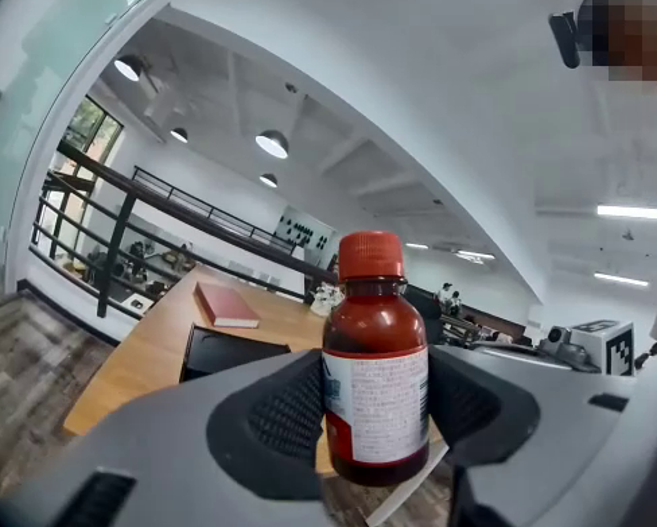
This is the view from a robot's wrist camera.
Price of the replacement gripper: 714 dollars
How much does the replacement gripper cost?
714 dollars
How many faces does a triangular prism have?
Five
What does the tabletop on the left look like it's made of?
Wood
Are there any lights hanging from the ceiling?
Yes, there are.
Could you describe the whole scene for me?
A gripper holds a small brown bottle with a red cap in a bright, white-walled indoor space. Behind it are a wooden table with a reddish book-like item on it, a dark railing and lamps on the ceiling. A white box with a black-and-white pattern sits off to the right.
Based on this photo, what's the distance between the upright bottle at (x=376, y=368) and the surface at (x=238, y=264), in meters?
approximately 7.08 m
